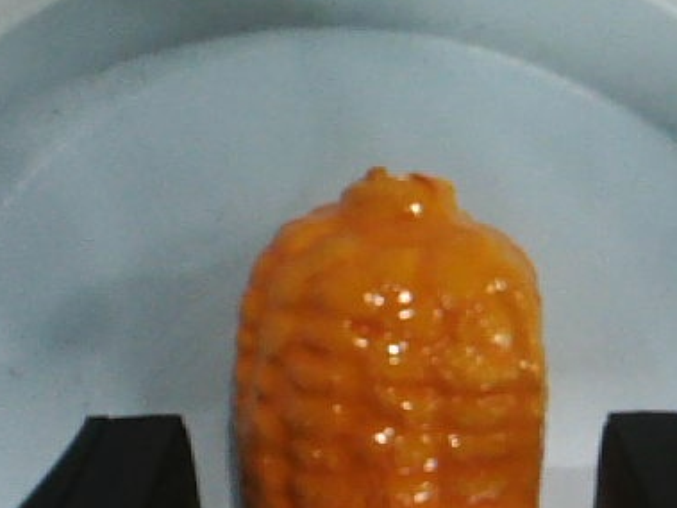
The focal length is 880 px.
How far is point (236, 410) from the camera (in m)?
0.12
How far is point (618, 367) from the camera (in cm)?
15.0
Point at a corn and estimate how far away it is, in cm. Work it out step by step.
Pixel: (390, 390)
Edge pixels: (236, 431), (542, 431)
Span in the image = 542 - 236 = 306 px
Actual span: about 3.9 cm
Distance = focal length * actual span / span in the image = 880 * 3.9 / 306 = 11.2 cm
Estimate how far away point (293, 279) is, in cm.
10.9
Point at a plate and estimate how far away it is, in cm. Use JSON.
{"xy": [29, 267], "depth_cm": 13.9}
